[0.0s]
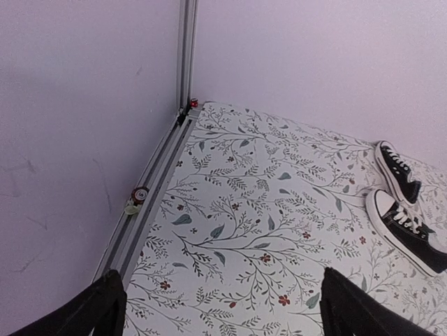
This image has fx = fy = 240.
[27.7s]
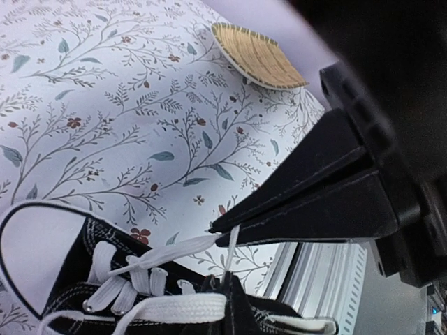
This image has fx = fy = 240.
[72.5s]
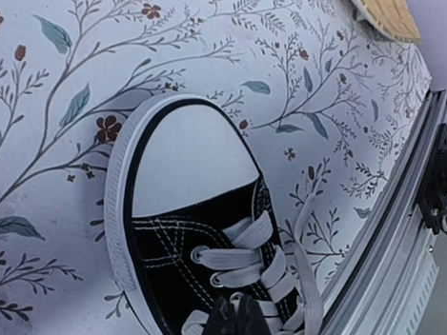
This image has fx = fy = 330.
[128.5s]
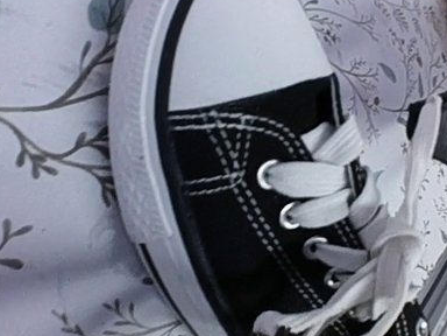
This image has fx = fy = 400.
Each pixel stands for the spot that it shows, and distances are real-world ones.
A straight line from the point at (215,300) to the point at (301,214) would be 0.037 meters long.
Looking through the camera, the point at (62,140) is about 0.114 meters away.
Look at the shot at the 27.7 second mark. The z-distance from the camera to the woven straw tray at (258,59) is 0.427 meters.
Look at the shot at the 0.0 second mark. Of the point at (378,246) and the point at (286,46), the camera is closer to the point at (378,246).
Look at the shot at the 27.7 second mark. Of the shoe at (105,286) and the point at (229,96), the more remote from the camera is the point at (229,96).
